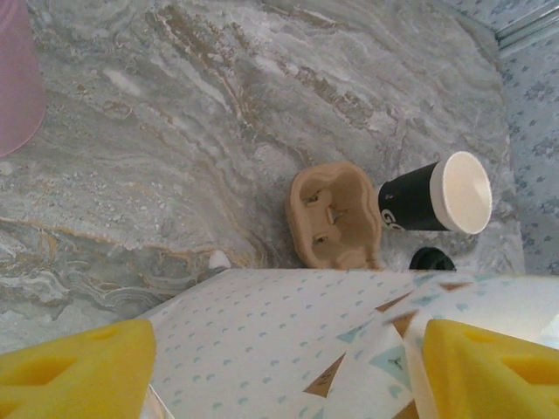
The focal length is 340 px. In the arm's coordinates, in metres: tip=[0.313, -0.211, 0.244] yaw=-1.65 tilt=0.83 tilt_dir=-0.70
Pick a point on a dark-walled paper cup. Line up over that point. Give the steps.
Dark-walled paper cup: pixel (445, 195)
Spot straight below the gripper: (142, 298)
Offset right in the picture ≈ 0.253 m
Offset up in the picture ≈ 0.095 m
Picture right, in the arm's axes = (cos(yaw), sin(yaw)) = (cos(-1.65), sin(-1.65)) = (-0.079, -0.997)
Picture up, in the arm's axes = (-sin(yaw), cos(yaw)) = (0.997, -0.079)
Move = offset right × picture right + offset up × picture up = 0.253 × (-0.079, -0.997) + 0.095 × (0.997, -0.079) = (0.075, -0.260) m
New position = tip + move = (0.313, -0.211) + (0.075, -0.260) = (0.388, -0.471) m
Distance to move = √(0.075² + (-0.260)²) = 0.271 m
Lined up to begin with (within 0.02 m)? 0.271 ≥ 0.02, so no
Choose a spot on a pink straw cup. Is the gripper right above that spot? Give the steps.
Pink straw cup: pixel (22, 89)
Spot straight below the gripper: (142, 298)
Offset right in the picture ≈ -0.088 m
Offset up in the picture ≈ 0.122 m
Picture right, in the arm's axes = (cos(yaw), sin(yaw)) = (cos(-1.65), sin(-1.65)) = (-0.079, -0.997)
Picture up, in the arm's axes = (-sin(yaw), cos(yaw)) = (0.997, -0.079)
Move = offset right × picture right + offset up × picture up = -0.088 × (-0.079, -0.997) + 0.122 × (0.997, -0.079) = (0.129, 0.078) m
New position = tip + move = (0.313, -0.211) + (0.129, 0.078) = (0.442, -0.133) m
Distance to move = √(0.129² + 0.078²) = 0.151 m
Lined up (within 0.02 m)? 0.151 ≥ 0.02, so no
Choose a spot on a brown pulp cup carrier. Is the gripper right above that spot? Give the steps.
Brown pulp cup carrier: pixel (330, 204)
Spot straight below the gripper: (142, 298)
Offset right in the picture ≈ 0.188 m
Offset up in the picture ≈ 0.097 m
Picture right, in the arm's axes = (cos(yaw), sin(yaw)) = (cos(-1.65), sin(-1.65)) = (-0.079, -0.997)
Picture up, in the arm's axes = (-sin(yaw), cos(yaw)) = (0.997, -0.079)
Move = offset right × picture right + offset up × picture up = 0.188 × (-0.079, -0.997) + 0.097 × (0.997, -0.079) = (0.082, -0.195) m
New position = tip + move = (0.313, -0.211) + (0.082, -0.195) = (0.395, -0.406) m
Distance to move = √(0.082² + (-0.195)²) = 0.212 m
Lined up (within 0.02 m)? 0.212 ≥ 0.02, so no
